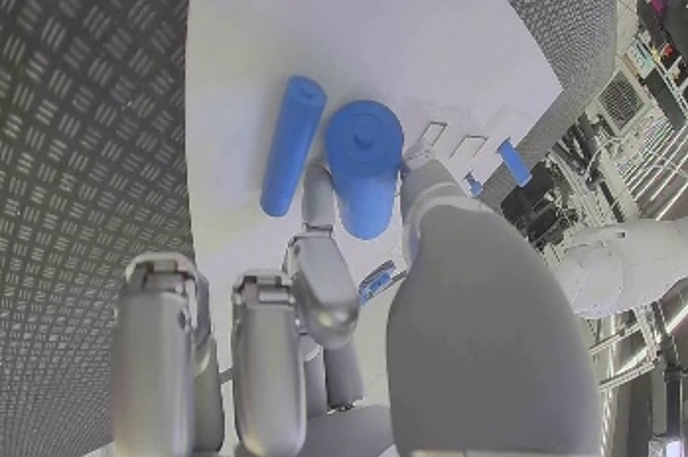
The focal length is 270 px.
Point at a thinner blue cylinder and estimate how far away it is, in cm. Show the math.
Pixel: (290, 142)
Endpoints: (269, 213), (310, 79)
Span in pixels = sqrt((310 - 269)^2 + (213 - 79)^2) = 140 px
True span: about 5.4 cm
Distance from the camera = focal length * true span / span in pixels = 270 * 5.4 / 140 = 10.4 cm
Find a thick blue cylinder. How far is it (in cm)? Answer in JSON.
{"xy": [367, 164], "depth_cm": 11.1}
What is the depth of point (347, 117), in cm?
11.4
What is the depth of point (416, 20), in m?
0.10
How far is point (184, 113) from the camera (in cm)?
7.6
